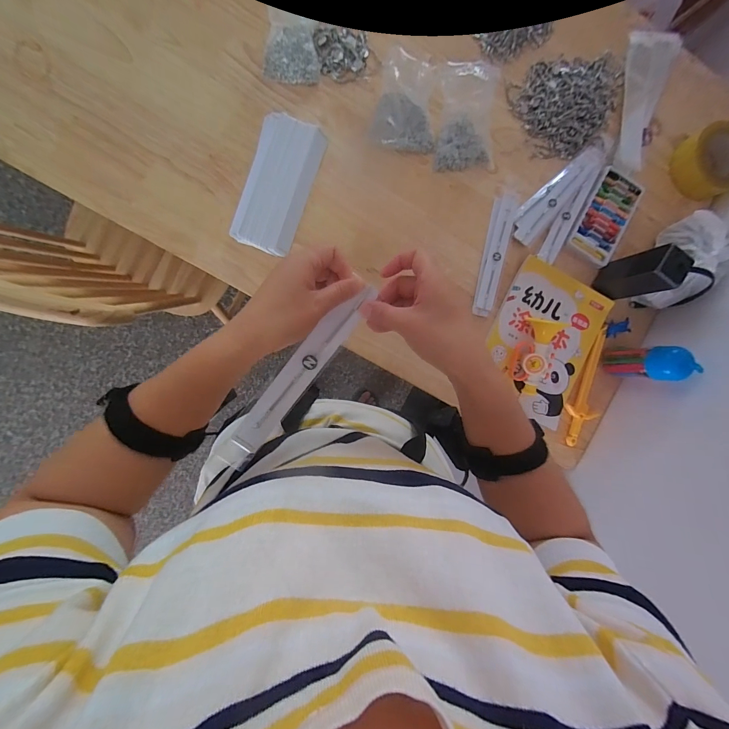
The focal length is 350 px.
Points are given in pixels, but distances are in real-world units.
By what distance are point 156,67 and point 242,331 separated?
544mm

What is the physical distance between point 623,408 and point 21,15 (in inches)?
44.42

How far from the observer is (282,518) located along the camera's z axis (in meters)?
0.210

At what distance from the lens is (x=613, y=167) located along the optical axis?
0.619 metres

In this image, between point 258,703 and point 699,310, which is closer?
point 258,703

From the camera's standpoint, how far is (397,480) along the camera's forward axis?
25.5 cm

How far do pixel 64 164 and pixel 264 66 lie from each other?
335mm

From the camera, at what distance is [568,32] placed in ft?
2.023

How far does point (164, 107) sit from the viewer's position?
52.7 centimetres

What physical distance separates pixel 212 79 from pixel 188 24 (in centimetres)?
8.3

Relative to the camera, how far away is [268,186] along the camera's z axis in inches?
20.99

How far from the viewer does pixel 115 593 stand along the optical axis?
17.9 centimetres

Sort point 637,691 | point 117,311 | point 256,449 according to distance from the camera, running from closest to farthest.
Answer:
point 637,691
point 256,449
point 117,311

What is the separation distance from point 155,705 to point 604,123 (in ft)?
2.973

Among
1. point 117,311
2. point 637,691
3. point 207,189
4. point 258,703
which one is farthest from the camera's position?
point 207,189

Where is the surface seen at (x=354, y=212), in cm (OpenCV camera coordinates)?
(-1.7, -25.6, 58.2)

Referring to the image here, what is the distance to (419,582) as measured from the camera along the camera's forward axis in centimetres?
19.7

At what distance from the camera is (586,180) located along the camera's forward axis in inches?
24.16

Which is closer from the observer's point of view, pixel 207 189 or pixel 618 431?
pixel 207 189

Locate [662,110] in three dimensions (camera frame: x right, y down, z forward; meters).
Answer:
(0.545, -0.466, 0.634)

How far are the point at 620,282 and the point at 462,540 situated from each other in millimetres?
604

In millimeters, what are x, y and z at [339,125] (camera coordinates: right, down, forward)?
(-41, -396, 574)
